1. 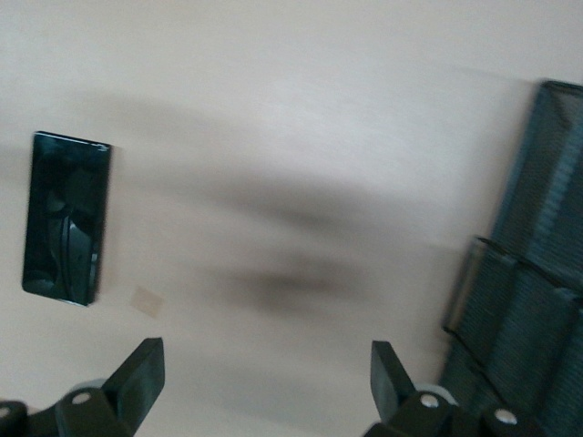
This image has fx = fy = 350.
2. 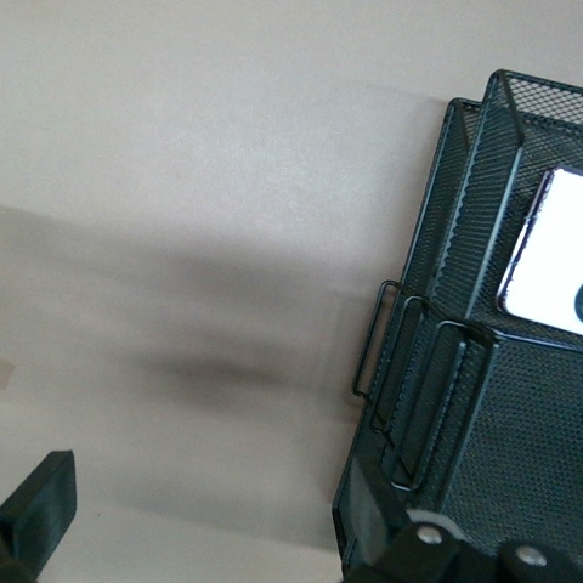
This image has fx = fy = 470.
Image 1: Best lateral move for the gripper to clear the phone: right.
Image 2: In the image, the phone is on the right.
